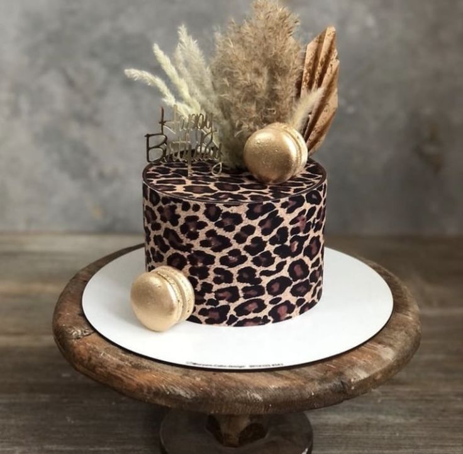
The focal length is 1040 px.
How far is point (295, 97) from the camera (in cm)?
90.2
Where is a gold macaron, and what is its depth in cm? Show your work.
Location: (161, 298)
Endpoints: (135, 314), (189, 282)
Size in the image = sqrt((189 - 135)**2 + (314 - 282)**2) = 63 px
Actual size ~ 4.9 cm
Depth = focal length * actual size / size in the image = 1040 * 4.9 / 63 = 80.9 cm
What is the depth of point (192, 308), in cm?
83.5
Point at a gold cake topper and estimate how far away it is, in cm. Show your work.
Location: (186, 141)
Endpoints: (145, 136), (221, 145)
Size in the image = sqrt((221 - 145)**2 + (145 - 136)**2) = 77 px
Actual size ~ 6.7 cm
Depth = focal length * actual size / size in the image = 1040 * 6.7 / 77 = 90.5 cm
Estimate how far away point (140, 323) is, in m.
0.835
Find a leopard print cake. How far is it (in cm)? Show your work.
Location: (238, 239)
Endpoints: (144, 198), (321, 277)
Size in the image = sqrt((321 - 144)**2 + (277 - 198)**2) = 194 px
Actual size ~ 15.5 cm
Depth = focal length * actual size / size in the image = 1040 * 15.5 / 194 = 83.1 cm
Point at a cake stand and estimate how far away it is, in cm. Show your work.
Location: (236, 393)
Endpoints: (70, 363), (397, 371)
Size in the image = sqrt((397 - 70)**2 + (371 - 363)**2) = 327 px
Actual size ~ 24.9 cm
Depth = focal length * actual size / size in the image = 1040 * 24.9 / 327 = 79.2 cm
